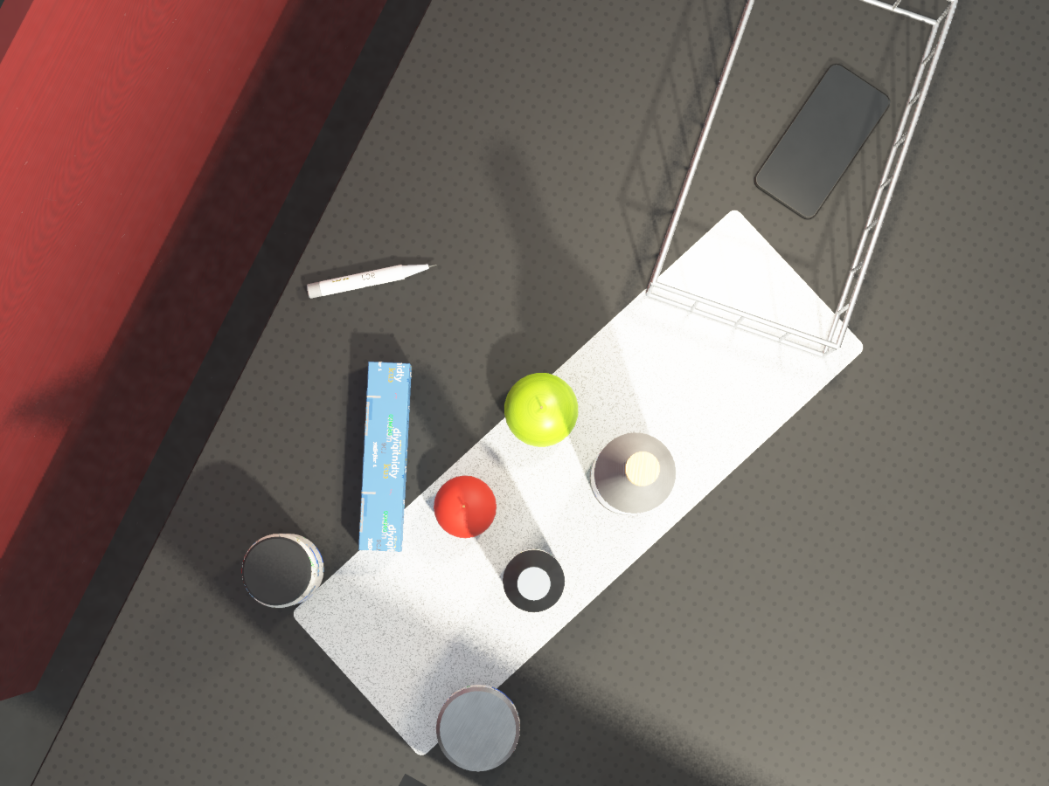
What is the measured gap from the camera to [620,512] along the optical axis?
1.88 meters

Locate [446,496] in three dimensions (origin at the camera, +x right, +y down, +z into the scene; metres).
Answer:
(-0.079, 0.105, 1.940)

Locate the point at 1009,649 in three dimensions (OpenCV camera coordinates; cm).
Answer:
(50.0, 26.4, 198.0)

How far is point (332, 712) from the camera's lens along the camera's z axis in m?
1.98

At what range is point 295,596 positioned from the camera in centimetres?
188.6

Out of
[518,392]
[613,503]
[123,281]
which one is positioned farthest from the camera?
[123,281]

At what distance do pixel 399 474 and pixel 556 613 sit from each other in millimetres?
217

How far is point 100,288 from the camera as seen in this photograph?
2.03 meters

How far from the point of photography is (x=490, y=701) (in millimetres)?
1943

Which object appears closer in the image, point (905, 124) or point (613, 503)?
point (613, 503)

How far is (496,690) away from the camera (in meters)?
1.96

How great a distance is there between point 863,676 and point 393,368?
0.58 m

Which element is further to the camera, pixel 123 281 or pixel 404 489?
pixel 123 281

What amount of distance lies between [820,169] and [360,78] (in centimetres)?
93.7

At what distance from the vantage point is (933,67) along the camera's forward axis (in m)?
1.93

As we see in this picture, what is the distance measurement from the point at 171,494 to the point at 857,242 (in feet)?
3.71

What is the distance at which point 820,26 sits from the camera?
2.03 metres

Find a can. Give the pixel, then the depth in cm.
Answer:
(478, 727), 194.1 cm
